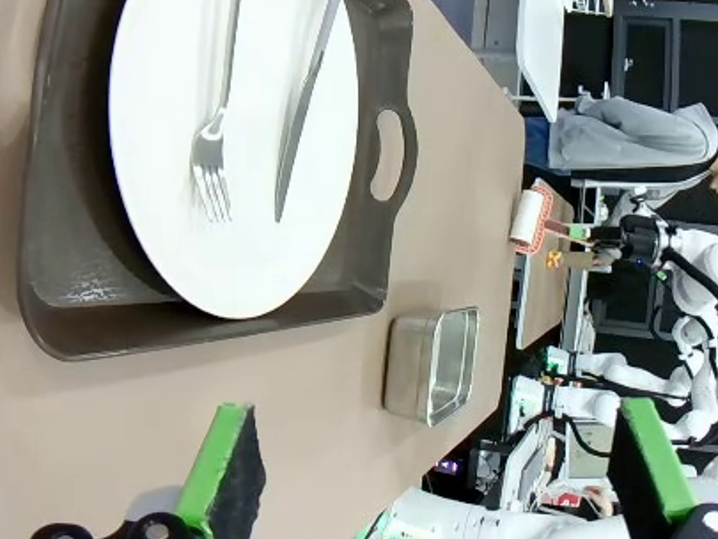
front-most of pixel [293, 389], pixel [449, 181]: Pixel [293, 389]
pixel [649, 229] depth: 116 centimetres
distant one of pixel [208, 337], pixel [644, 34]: Pixel [644, 34]
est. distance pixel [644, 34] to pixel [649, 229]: 369 centimetres
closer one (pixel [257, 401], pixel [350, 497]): Pixel [257, 401]
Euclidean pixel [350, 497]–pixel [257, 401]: 22 centimetres
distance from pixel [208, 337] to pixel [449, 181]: 52 centimetres
